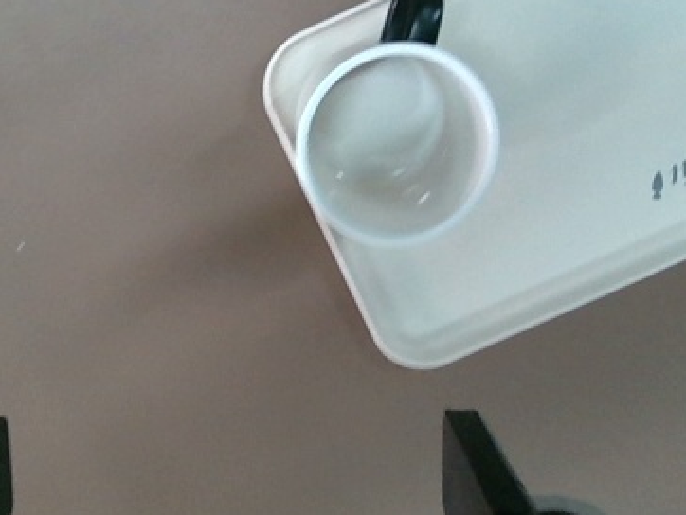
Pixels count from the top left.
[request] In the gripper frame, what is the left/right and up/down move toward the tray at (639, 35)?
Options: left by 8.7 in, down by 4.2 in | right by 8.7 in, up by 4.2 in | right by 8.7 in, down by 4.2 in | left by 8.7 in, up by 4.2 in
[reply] right by 8.7 in, up by 4.2 in
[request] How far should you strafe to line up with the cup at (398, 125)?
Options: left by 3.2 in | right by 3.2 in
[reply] right by 3.2 in
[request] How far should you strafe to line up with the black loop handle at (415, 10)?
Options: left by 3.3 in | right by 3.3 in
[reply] right by 3.3 in
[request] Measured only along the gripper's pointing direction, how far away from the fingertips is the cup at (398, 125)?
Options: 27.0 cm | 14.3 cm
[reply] 27.0 cm
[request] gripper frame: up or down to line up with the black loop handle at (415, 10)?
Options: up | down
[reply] up
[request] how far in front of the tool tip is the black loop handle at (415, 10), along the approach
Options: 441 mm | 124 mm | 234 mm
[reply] 234 mm
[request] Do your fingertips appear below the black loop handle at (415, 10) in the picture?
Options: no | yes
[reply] yes
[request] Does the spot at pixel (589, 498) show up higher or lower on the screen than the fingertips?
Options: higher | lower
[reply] lower
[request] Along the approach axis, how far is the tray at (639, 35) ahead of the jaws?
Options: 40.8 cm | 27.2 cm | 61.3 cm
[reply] 27.2 cm
